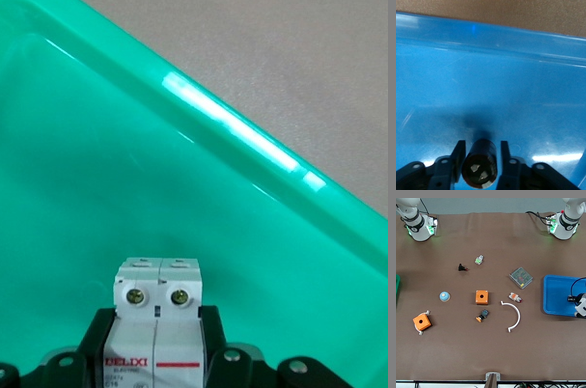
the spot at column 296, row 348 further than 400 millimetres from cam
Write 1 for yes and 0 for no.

0

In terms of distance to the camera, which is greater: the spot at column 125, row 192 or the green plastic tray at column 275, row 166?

The spot at column 125, row 192

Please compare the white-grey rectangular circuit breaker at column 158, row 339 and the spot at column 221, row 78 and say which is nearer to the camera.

The white-grey rectangular circuit breaker at column 158, row 339

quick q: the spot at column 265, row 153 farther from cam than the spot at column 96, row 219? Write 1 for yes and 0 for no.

0

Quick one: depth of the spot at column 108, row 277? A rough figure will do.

About 221 millimetres

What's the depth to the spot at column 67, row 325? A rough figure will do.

About 226 millimetres

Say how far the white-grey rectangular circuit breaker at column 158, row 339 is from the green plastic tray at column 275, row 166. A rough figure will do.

About 98 millimetres

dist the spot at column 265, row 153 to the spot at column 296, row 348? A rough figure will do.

About 127 millimetres

